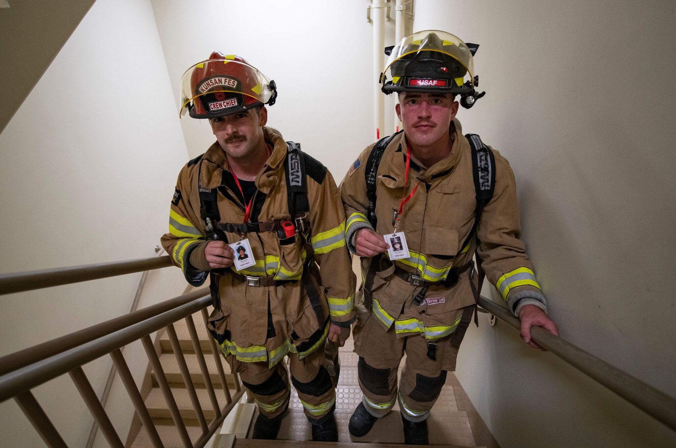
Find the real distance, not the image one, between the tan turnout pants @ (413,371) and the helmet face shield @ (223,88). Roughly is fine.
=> 1.3 meters.
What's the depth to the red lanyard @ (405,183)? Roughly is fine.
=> 1.2 meters.
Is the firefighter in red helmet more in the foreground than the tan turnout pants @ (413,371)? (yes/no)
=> Yes.
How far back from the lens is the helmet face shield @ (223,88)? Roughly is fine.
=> 1.2 meters.
